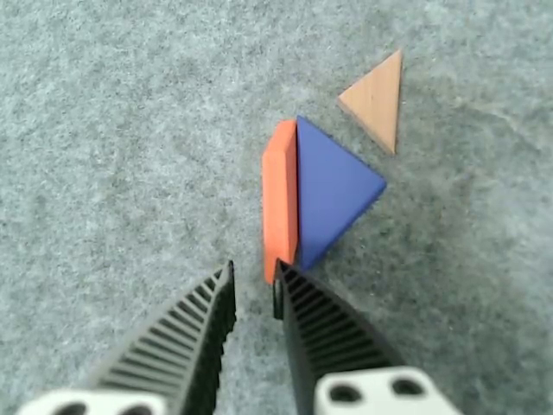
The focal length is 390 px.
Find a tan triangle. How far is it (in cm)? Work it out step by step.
Location: (378, 98)
Edges: (338, 98), (398, 102)
Size in the image = √((398 - 338)² + (102 - 98)²) = 60 px
Actual size ≈ 2.3 cm
Distance = focal length · actual size / size in the image = 390 · 2.3 / 60 = 14.9 cm
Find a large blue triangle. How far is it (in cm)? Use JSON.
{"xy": [333, 185], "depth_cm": 14.4}
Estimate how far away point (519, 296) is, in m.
0.13
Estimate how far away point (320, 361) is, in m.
0.09
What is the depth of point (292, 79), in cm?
17.0
